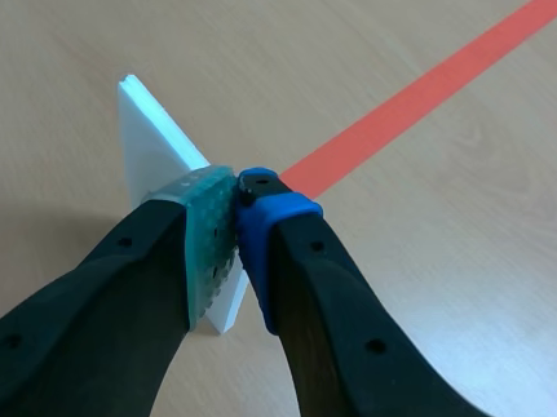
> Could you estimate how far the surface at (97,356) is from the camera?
7.6cm.
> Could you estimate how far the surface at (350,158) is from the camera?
26.0cm.
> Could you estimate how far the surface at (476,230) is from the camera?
25.2cm.
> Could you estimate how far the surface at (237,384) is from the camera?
21.0cm.
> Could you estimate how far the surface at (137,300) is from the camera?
8.7cm.
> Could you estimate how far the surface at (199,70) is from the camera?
26.9cm.
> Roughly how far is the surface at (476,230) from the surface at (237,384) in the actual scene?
13.7cm.
